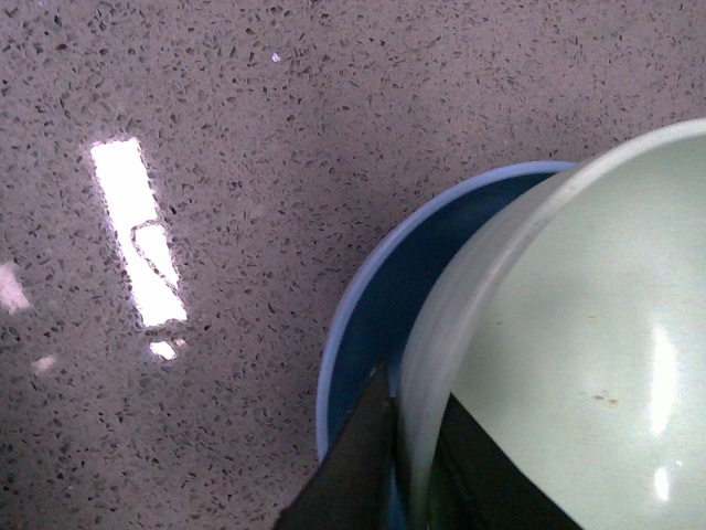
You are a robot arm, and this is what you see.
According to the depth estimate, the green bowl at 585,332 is 13.7 centimeters from the camera.
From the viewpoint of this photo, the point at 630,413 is 14.3 centimeters away.
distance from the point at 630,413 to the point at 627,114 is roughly 12.3 centimeters
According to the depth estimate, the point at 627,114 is 18.4 centimeters from the camera.
